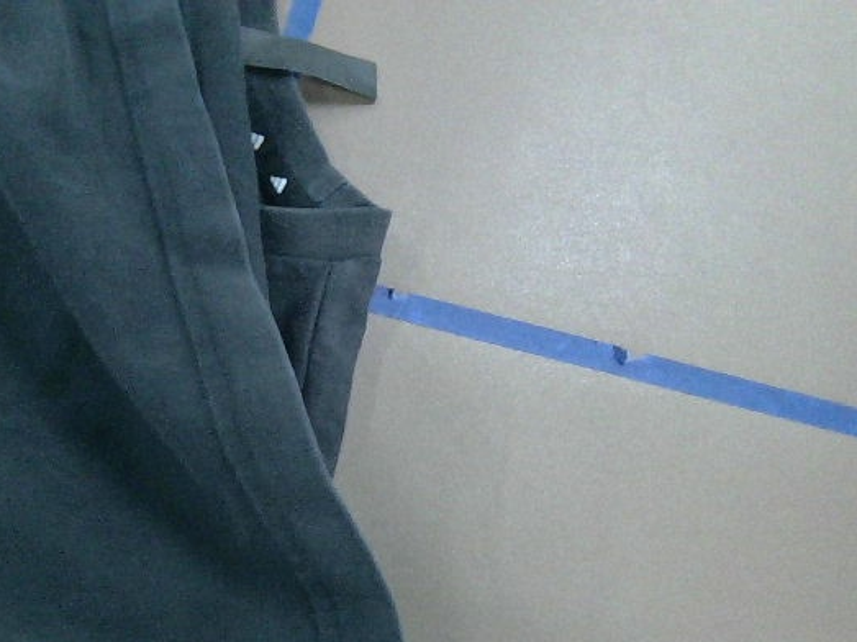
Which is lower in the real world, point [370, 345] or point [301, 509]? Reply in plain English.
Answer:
Point [370, 345] is lower.
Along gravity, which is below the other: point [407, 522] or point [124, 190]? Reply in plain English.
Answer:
Point [407, 522] is lower.
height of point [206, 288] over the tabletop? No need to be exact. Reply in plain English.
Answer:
Its height is 1 in.
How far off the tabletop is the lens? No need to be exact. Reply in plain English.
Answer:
The camera is at 9 in.
